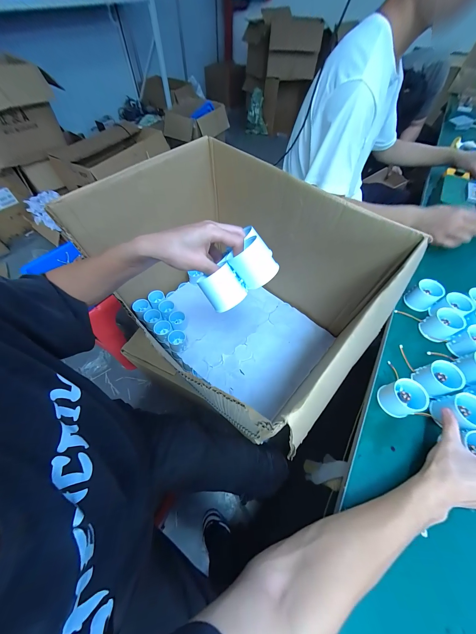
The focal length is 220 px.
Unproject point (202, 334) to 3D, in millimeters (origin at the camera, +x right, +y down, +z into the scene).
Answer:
(-117, 59, 717)

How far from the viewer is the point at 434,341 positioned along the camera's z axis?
0.461 m

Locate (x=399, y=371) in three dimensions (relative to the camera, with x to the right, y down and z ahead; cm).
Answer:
(31.5, 10.6, 42.8)

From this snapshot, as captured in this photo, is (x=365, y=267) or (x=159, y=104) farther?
(x=159, y=104)

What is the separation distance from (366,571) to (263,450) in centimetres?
30.8

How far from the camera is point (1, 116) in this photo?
113.3 centimetres

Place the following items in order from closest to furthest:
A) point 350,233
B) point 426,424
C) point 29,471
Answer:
point 29,471 → point 426,424 → point 350,233

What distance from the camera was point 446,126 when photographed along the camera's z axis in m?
1.139

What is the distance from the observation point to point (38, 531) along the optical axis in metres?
0.176

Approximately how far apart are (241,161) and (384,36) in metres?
0.456

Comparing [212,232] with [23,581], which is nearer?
[23,581]

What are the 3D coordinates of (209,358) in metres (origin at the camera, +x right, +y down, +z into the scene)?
(-0.087, 0.128, 0.671)

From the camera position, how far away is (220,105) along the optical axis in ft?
5.962

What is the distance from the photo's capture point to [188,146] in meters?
0.512

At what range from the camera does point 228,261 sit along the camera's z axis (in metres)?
0.288

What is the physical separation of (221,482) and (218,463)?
5.4 cm

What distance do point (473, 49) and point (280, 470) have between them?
7.825ft

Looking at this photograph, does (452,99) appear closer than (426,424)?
No

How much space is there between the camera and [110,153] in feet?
4.648

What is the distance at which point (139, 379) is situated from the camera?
1118 mm

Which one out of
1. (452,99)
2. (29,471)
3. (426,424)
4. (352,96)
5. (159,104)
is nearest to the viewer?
(29,471)

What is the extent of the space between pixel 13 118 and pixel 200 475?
6.281 ft

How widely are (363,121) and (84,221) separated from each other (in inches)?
28.43
